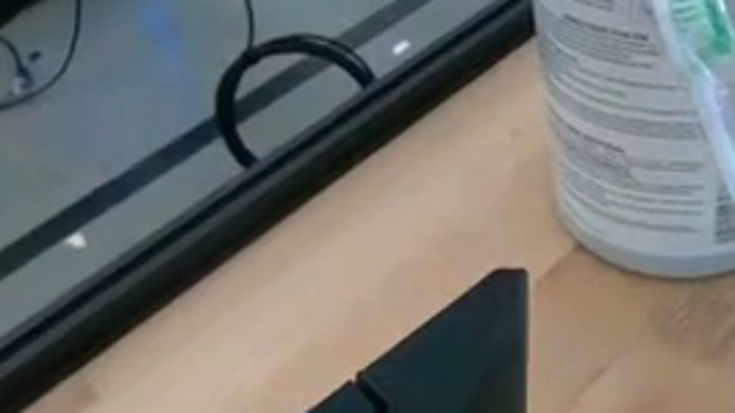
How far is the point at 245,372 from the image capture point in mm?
365

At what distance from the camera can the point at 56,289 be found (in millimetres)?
1647

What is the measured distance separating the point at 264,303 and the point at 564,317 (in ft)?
0.403

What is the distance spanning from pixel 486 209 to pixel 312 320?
8.7 centimetres

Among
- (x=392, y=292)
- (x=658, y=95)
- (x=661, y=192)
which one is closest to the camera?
(x=658, y=95)

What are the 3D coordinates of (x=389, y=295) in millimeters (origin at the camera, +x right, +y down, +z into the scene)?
(11, 35, 373)

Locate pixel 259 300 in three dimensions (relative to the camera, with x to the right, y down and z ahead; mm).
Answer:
(-41, 38, 388)

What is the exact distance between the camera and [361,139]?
42.8 cm

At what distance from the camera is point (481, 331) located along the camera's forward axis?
8.7cm

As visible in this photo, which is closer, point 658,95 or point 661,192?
point 658,95

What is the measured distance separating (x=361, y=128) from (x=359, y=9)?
64.87 inches

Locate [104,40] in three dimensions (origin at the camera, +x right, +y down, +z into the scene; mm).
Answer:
(-577, -380, 2173)

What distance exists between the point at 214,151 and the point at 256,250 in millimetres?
1419

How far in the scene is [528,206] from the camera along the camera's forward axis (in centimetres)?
38.6

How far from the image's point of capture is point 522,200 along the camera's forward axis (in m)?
0.390

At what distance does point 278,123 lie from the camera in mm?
1739

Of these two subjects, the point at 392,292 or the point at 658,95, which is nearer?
the point at 658,95

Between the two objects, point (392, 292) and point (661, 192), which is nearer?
point (661, 192)

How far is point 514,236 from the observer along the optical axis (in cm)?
37.7

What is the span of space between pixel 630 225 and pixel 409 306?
9.4cm

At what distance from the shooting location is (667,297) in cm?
33.6

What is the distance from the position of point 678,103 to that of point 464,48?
186 mm

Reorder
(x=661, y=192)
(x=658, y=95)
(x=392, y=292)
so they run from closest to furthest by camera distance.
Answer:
(x=658, y=95)
(x=661, y=192)
(x=392, y=292)
